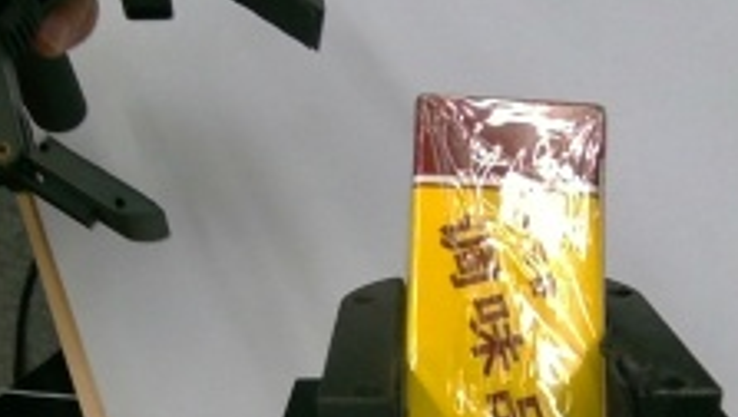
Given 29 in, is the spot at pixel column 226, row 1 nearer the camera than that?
yes

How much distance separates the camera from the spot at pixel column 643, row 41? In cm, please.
Roughly 39.5 cm from the viewpoint.

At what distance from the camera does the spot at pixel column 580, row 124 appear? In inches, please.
About 4.0 in.

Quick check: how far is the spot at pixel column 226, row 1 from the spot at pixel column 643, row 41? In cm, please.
About 24.5 cm apart.

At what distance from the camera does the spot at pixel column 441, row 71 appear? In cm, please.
About 40.5 cm from the camera.

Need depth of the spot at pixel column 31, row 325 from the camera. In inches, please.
44.7 in.

